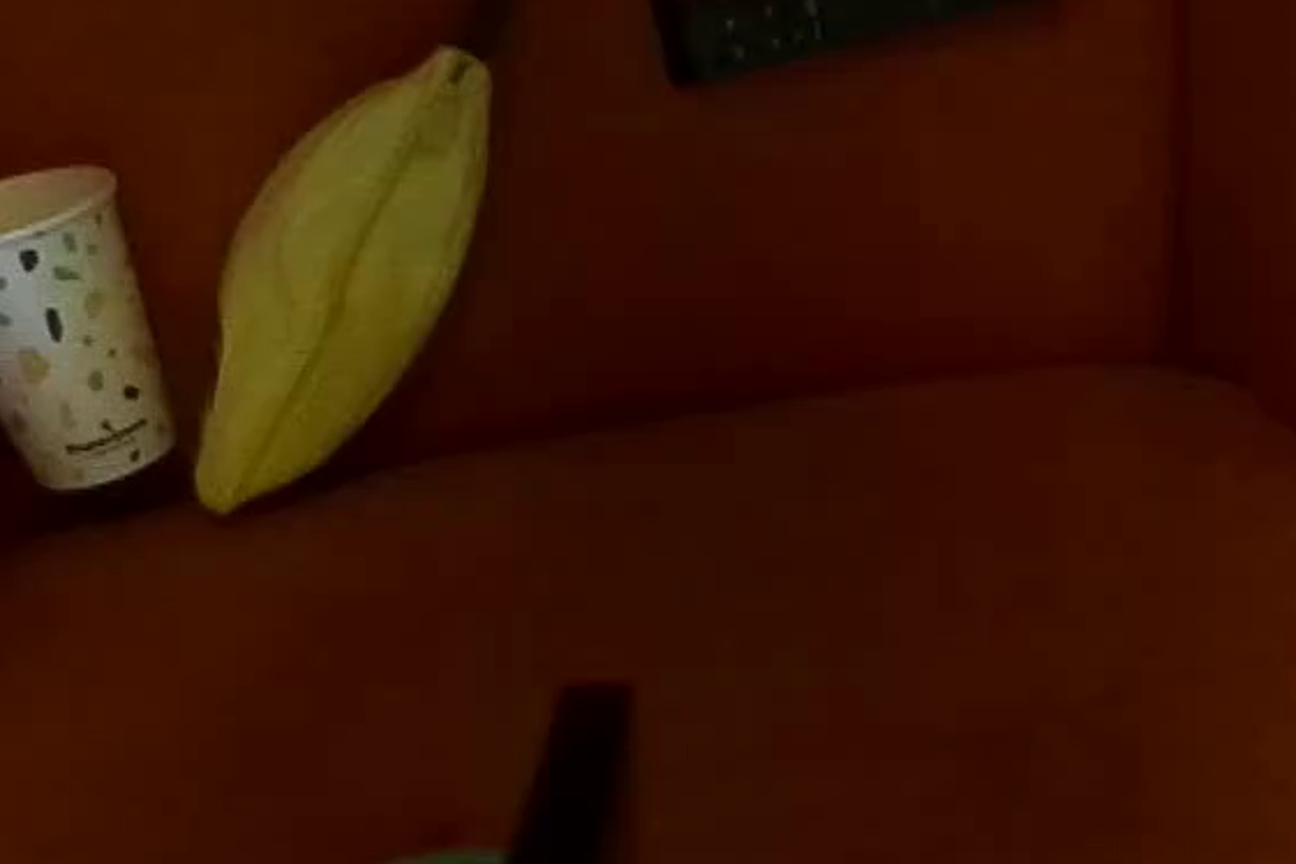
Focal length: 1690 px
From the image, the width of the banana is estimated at 9 cm.
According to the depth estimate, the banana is 69 cm from the camera.
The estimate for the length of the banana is 21 cm.
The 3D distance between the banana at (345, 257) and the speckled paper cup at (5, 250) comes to 13 cm.
